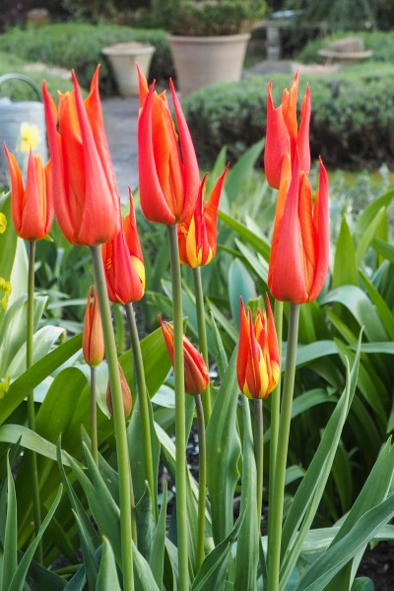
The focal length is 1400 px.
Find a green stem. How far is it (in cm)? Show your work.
Pixel: (179, 414)
Edge pixels: (173, 225), (182, 588)
Size in the image = sqrt((182 - 173)**2 + (588 - 225)**2) = 363 px
True size ~ 17.9 cm
Distance from the camera = focal length * true size / size in the image = 1400 * 17.9 / 363 = 69.0 cm
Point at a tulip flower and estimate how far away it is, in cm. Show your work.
Pixel: (82, 166)
Edge pixels: (72, 74), (94, 245)
Size in the image = sqrt((94 - 72)**2 + (245 - 74)**2) = 172 px
True size ~ 8.1 cm
Distance from the camera = focal length * true size / size in the image = 1400 * 8.1 / 172 = 65.9 cm
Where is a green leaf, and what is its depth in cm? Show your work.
Pixel: (224, 453)
Edge pixels: (218, 542), (235, 351)
Size in the image = sqrt((235 - 218)**2 + (542 - 351)**2) = 192 px
True size ~ 10.3 cm
Distance from the camera = focal length * true size / size in the image = 1400 * 10.3 / 192 = 75.1 cm
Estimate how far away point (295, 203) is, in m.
0.670
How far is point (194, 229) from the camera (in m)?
0.705
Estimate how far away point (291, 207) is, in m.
0.670
